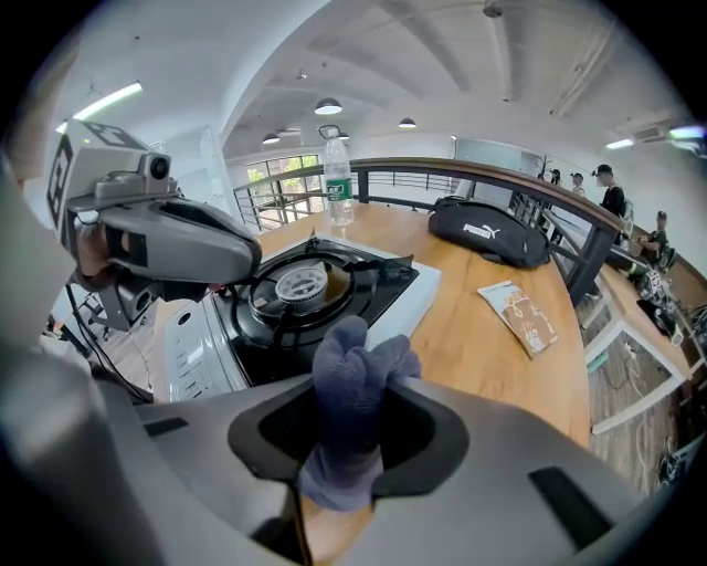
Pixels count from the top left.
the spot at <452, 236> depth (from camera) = 41.5cm
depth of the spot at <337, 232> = 54.1cm
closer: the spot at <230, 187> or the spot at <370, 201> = The spot at <370, 201>
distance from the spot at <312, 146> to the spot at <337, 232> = 644.0cm
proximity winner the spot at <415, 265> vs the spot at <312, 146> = The spot at <415, 265>
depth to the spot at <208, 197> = 298.1cm
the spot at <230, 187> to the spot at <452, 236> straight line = 394.2cm
